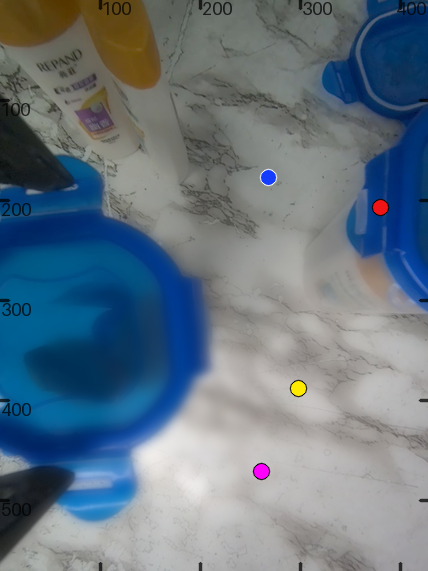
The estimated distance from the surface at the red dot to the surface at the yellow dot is 167 millimeters.
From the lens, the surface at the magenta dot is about 217 millimeters away.
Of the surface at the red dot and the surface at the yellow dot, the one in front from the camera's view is the surface at the red dot.
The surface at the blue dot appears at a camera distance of 239 millimeters.
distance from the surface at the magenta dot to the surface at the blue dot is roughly 237 millimeters
